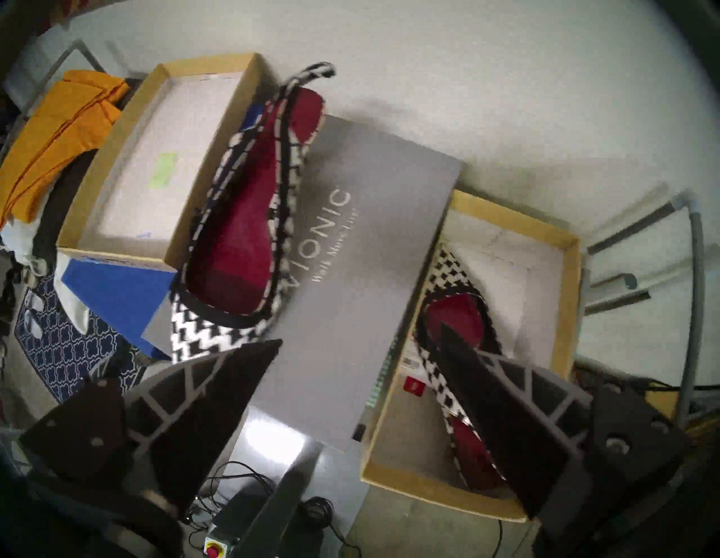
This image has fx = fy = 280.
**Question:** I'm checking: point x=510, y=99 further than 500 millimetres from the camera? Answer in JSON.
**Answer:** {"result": false}

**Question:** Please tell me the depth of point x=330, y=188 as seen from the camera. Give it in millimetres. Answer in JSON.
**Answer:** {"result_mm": 236}

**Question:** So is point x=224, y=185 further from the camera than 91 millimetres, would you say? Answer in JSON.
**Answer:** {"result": true}

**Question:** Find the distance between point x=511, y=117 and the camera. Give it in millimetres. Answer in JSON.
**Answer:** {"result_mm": 260}

